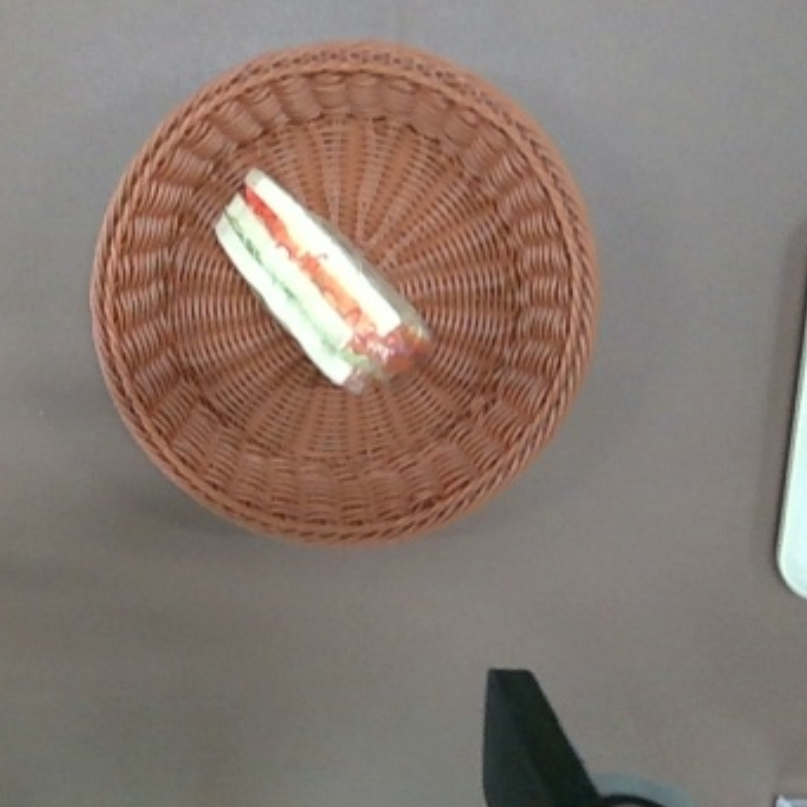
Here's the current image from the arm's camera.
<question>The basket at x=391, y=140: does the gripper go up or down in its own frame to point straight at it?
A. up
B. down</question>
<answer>A</answer>
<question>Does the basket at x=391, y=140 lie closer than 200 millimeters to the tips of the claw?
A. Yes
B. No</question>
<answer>B</answer>
